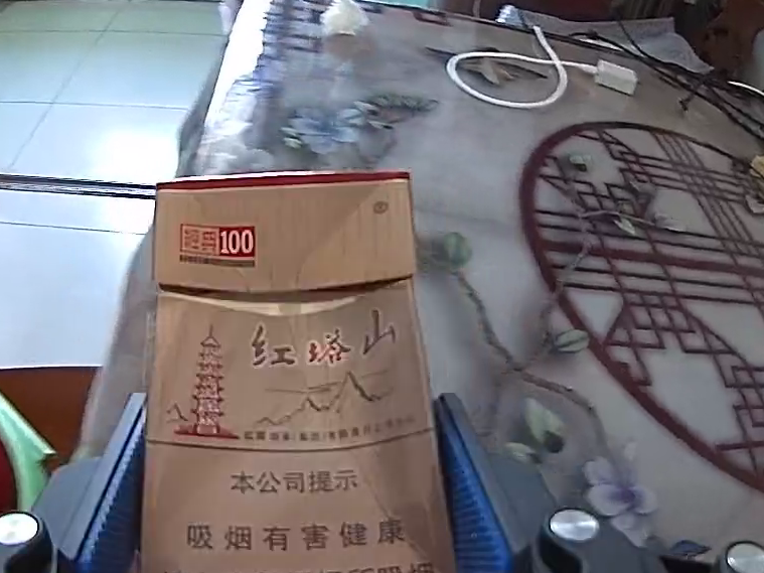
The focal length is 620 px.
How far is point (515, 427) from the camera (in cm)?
29.4
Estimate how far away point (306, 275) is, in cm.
12.1
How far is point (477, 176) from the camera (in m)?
0.454
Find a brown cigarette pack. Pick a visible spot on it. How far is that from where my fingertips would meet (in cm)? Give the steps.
Where the fingertips would meet: at (297, 413), depth ≈ 13.1 cm
Brown cigarette pack: at (292, 471), depth ≈ 10.2 cm
Forward = object depth - fingertip depth = 10.2 - 13.1 = -2.9 cm
Right of the fingertips ≈ -0.1 cm
Down from the fingertips ≈ 0.3 cm
Straight-line distance = √(forward² + right² + down²) = √((-2.9)² + (-0.1)² + 0.3²) = 2.9 cm
